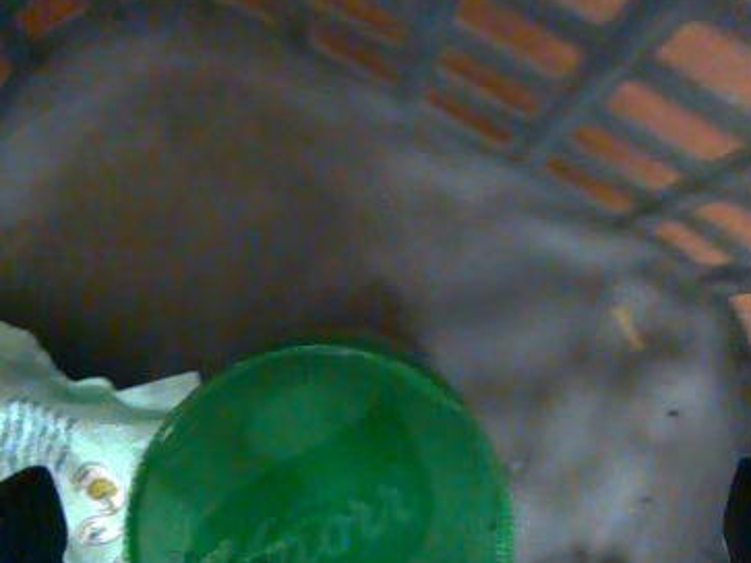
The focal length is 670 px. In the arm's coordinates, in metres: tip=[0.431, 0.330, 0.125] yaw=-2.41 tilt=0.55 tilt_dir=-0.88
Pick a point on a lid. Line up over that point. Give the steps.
Lid: pixel (321, 516)
Spot straight below the gripper: (389, 471)
Error right in the image ≈ -0.012 m
Error up in the image ≈ -0.008 m
Image right, in the arm's axes = (cos(yaw), sin(yaw)) = (cos(-2.41), sin(-2.41)) = (-0.744, -0.668)
Image up, in the arm's axes = (-sin(yaw), cos(yaw)) = (0.668, -0.744)
Move = error right × image right + error up × image up = -0.012 × (-0.744, -0.668) + (-0.008) × (0.668, -0.744) = (0.004, 0.014) m
Target = tip + move = (0.431, 0.330) + (0.004, 0.014) = (0.435, 0.344) m
Distance to move = √(0.004² + 0.014²) = 0.015 m
Lined up before moving (within 0.02 m)? 0.015 < 0.02, so yes
